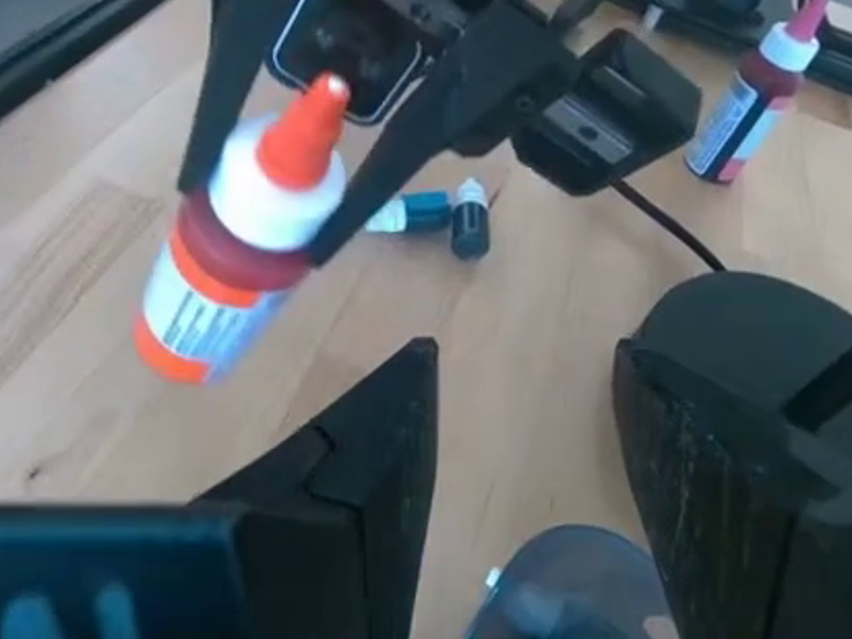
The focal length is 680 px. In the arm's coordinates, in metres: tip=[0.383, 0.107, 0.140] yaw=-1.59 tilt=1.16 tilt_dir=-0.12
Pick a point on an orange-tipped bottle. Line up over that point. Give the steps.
Orange-tipped bottle: pixel (232, 263)
Where the gripper would land: below the picture
Error right in the picture ~ -0.058 m
Error up in the picture ~ 0.044 m
Picture right, in the arm's axes = (cos(yaw), sin(yaw)) = (cos(-1.59), sin(-1.59)) = (-0.019, -1.000)
Picture up, in the arm's axes = (-sin(yaw), cos(yaw)) = (1.000, -0.019)
Move = error right * picture right + error up * picture up = -0.058 * (-0.019, -1.000) + 0.044 * (1.000, -0.019) = (0.045, 0.057) m
New position = tip + move = (0.383, 0.107) + (0.045, 0.057) = (0.428, 0.164) m
Length of the move = sqrt(0.045**2 + 0.057**2) = 0.073 m
Lined up before moving (within 0.02 m)? 0.073 >= 0.02, so no
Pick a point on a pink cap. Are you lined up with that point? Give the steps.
Pink cap: pixel (803, 25)
Where the gripper would land: below the picture
Error right in the picture ~ 0.175 m
Error up in the picture ~ 0.276 m
Picture right, in the arm's axes = (cos(yaw), sin(yaw)) = (cos(-1.59), sin(-1.59)) = (-0.019, -1.000)
Picture up, in the arm's axes = (-sin(yaw), cos(yaw)) = (1.000, -0.019)
Move = error right * picture right + error up * picture up = 0.175 * (-0.019, -1.000) + 0.276 * (1.000, -0.019) = (0.273, -0.180) m
New position = tip + move = (0.383, 0.107) + (0.273, -0.180) = (0.656, -0.073) m
Length of the move = sqrt(0.273**2 + (-0.180)**2) = 0.327 m
Lined up (within 0.02 m)? 0.327 >= 0.02, so no
